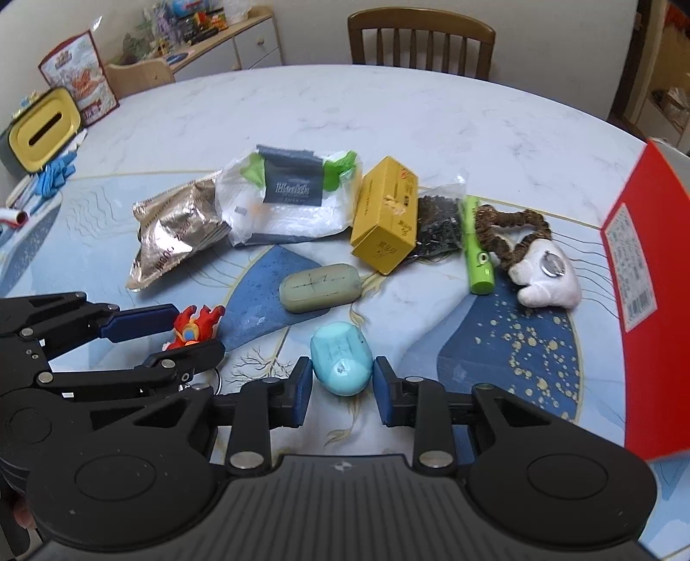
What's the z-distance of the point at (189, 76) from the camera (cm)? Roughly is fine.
Roughly 58 cm.
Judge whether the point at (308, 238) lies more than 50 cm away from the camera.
No
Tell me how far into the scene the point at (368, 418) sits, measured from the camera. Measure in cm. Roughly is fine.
It's roughly 17 cm from the lens.
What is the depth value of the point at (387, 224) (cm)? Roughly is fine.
That's 19 cm.
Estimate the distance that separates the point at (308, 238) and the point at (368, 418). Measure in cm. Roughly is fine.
~13 cm
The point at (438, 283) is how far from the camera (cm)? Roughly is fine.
It's 21 cm away.
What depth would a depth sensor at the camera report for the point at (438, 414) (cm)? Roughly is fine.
About 8 cm.
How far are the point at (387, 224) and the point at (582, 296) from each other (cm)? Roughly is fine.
It comes to 16 cm.
